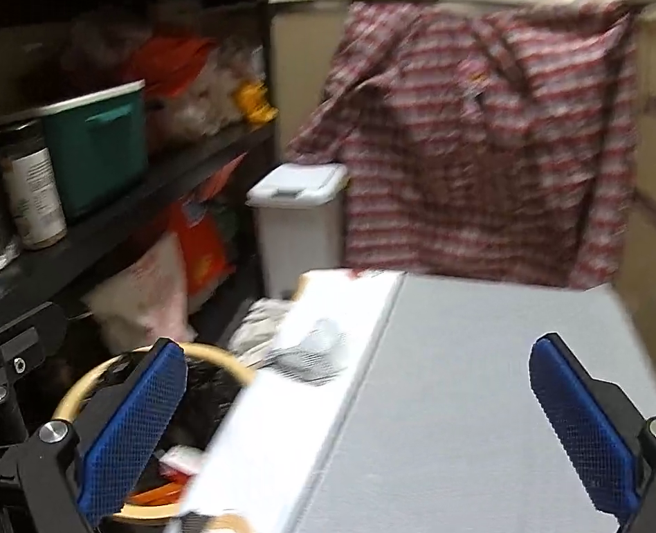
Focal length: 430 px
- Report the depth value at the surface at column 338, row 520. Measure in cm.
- That's 32.8 cm.
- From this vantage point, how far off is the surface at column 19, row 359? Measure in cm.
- Maybe 12.0 cm.
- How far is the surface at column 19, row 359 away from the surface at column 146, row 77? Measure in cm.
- Roughly 71.3 cm.
